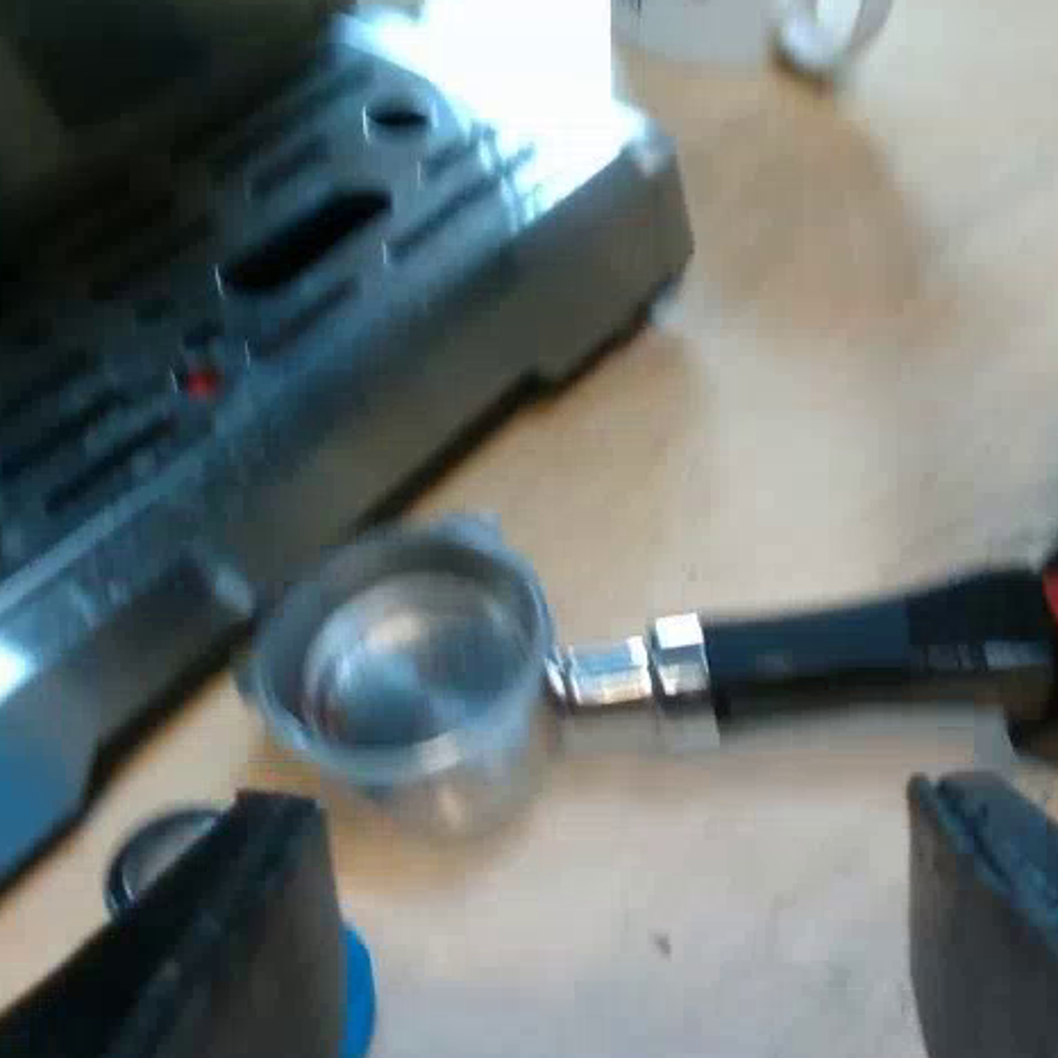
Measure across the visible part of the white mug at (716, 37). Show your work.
Real span ≈ 9.7 cm
Edge pixels: (623, 37), (872, 37)
Span in the image = 872 − 623 = 249 px
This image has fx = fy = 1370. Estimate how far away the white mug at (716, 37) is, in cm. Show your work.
Distance = focal length × real span ÷ span in the image = 1370 × 9.7 ÷ 249 = 53.4 cm
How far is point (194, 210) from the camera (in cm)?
36.6
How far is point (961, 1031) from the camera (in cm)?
10.7
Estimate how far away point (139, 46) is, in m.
0.39
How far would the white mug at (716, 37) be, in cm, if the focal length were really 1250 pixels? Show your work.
Distance = focal length × real span ÷ span in the image = 1250 × 9.7 ÷ 249 = 48.7 cm
